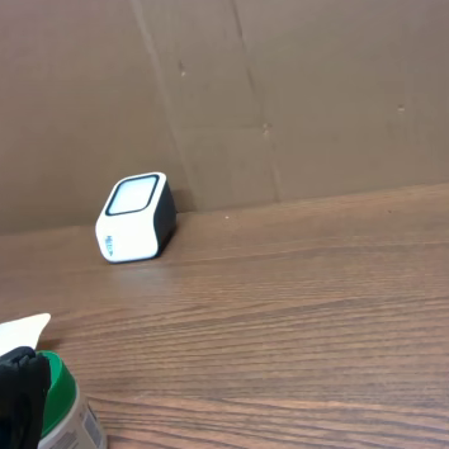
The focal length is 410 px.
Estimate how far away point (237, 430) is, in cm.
30.0
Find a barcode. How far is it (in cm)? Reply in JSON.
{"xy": [91, 429], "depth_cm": 28.8}
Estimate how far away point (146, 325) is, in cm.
44.2
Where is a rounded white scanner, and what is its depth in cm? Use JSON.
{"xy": [137, 218], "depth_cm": 56.5}
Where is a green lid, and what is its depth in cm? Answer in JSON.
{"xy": [61, 397], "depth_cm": 26.2}
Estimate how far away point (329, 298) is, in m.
0.41
